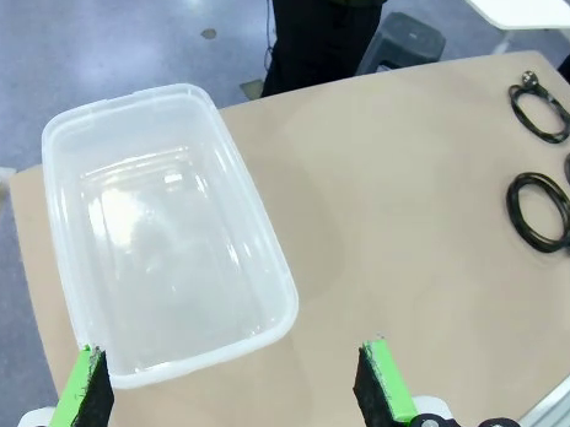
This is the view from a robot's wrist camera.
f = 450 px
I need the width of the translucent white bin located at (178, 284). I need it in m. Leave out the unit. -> 0.213
